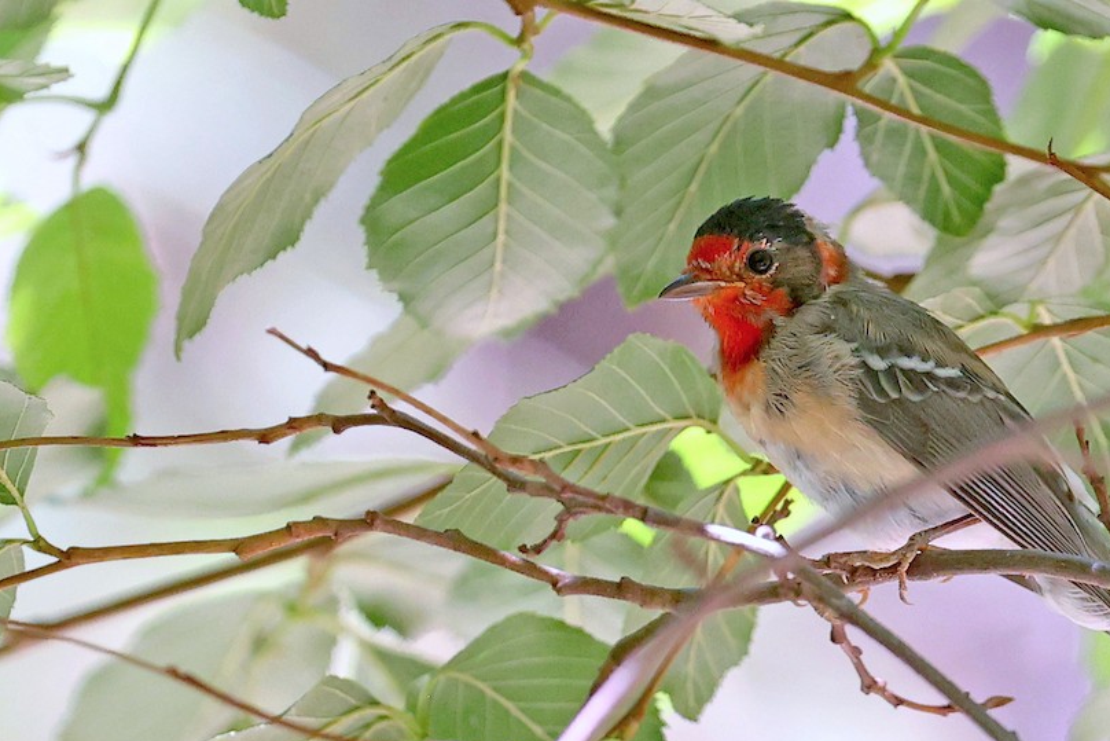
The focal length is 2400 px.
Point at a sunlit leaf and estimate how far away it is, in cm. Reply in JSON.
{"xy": [301, 175], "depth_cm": 33.9}
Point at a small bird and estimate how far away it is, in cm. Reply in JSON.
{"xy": [907, 421], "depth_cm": 41.6}
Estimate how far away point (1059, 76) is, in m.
0.451
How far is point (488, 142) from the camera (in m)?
0.347
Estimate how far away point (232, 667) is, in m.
0.408
